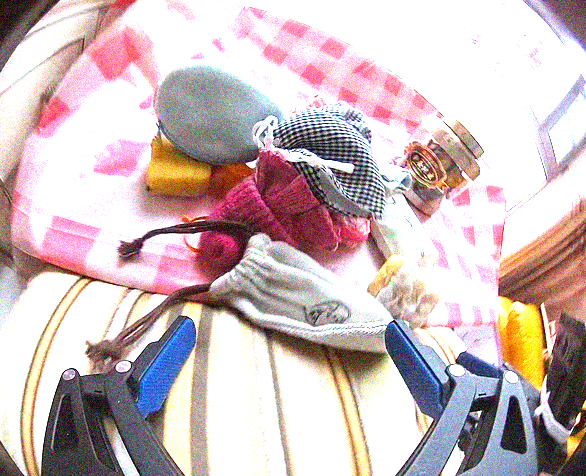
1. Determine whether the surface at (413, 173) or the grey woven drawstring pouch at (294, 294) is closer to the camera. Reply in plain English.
The grey woven drawstring pouch at (294, 294) is closer to the camera.
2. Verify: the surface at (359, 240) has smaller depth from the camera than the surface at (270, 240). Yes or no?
no
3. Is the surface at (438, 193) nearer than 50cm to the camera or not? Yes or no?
yes
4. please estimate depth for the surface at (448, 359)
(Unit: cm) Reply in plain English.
Depth: 16.5cm.
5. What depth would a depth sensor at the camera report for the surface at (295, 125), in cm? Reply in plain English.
Close to 15.8cm.
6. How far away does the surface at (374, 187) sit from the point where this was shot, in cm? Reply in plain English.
Looks like 16.3cm.
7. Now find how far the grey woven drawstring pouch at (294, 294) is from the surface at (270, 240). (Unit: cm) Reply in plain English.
~3.8cm
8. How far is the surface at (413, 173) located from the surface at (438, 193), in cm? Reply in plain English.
5.4cm
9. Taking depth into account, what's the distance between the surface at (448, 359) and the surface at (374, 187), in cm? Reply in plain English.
Somewhere around 18.2cm.
